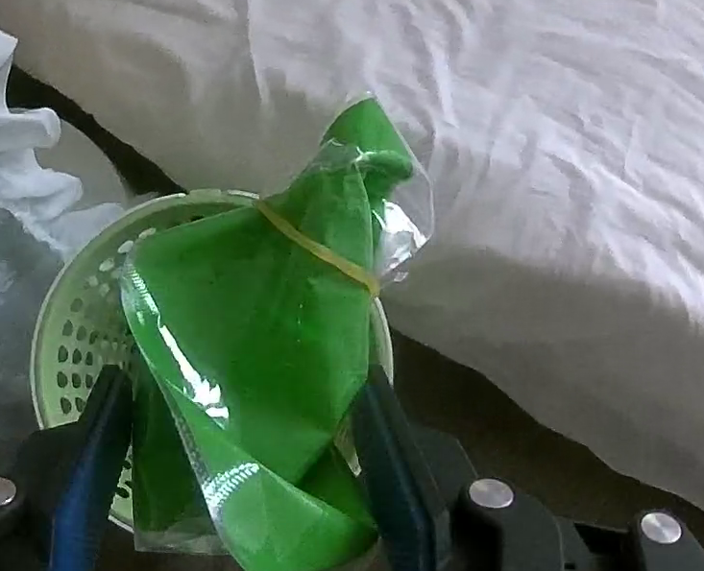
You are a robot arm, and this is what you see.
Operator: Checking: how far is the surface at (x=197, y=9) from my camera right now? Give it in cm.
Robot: It's 49.0 cm away.
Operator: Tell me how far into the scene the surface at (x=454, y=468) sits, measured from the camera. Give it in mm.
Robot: The surface at (x=454, y=468) sits about 92 mm away.
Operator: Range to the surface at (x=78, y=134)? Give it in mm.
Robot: 525 mm from the camera.
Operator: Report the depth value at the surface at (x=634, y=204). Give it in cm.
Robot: Around 48.0 cm.
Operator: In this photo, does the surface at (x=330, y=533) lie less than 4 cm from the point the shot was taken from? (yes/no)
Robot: No.
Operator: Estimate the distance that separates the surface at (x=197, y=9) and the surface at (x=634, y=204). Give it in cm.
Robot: Around 43.2 cm, point to point.
